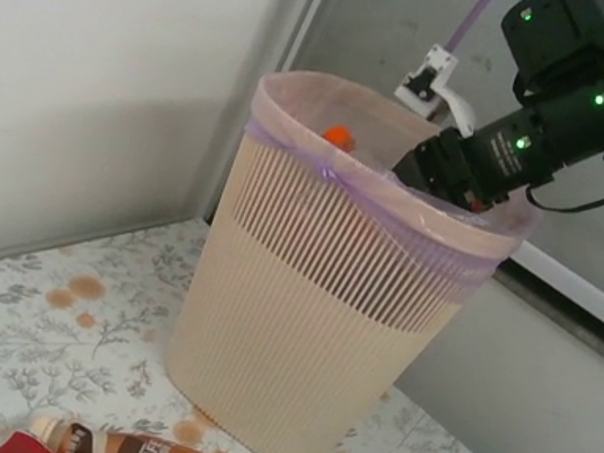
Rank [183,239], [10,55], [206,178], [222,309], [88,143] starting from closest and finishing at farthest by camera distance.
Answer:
[222,309] < [10,55] < [88,143] < [183,239] < [206,178]

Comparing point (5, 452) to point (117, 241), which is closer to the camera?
point (5, 452)

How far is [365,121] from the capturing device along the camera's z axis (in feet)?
2.198

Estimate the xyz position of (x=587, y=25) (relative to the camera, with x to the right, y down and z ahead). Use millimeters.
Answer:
(197, -139, 457)

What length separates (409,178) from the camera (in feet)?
1.674

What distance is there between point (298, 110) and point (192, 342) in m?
0.246

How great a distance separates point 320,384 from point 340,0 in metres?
0.554

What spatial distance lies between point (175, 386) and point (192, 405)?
2.7 centimetres

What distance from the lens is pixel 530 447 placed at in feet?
2.725

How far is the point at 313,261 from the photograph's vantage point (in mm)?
482

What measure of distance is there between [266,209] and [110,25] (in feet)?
1.032

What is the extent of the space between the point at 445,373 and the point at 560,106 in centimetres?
51.3

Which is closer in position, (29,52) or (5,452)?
(5,452)

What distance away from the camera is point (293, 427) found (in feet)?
1.811

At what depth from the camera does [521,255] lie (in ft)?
2.578

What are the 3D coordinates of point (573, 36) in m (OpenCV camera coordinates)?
(0.190, -0.133, 0.461)

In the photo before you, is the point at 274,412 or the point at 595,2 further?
the point at 274,412

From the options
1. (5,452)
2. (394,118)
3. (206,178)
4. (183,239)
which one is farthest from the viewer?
(206,178)

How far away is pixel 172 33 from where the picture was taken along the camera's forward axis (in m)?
0.739

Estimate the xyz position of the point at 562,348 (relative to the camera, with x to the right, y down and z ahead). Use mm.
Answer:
(323, 153, 794)

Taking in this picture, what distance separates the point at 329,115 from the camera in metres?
0.656

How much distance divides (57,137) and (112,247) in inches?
5.85

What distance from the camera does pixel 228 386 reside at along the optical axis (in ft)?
1.838
